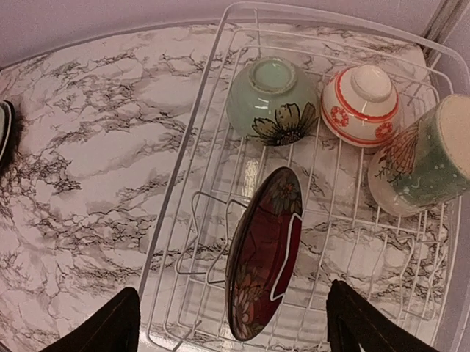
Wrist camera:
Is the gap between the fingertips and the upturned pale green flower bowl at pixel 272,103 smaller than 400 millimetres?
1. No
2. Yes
2. Yes
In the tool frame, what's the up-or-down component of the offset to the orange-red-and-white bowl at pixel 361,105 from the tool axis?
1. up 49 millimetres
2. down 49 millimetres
1. up 49 millimetres
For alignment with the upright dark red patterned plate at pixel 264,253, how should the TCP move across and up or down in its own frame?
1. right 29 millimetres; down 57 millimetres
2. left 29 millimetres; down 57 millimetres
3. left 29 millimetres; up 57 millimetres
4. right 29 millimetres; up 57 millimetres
1. right 29 millimetres; down 57 millimetres
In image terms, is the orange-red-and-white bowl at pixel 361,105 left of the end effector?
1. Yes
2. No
2. No
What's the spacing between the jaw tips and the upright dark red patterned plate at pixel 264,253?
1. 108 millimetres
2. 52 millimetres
1. 108 millimetres
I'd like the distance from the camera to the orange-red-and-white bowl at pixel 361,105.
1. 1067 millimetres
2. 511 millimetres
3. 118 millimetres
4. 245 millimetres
4. 245 millimetres
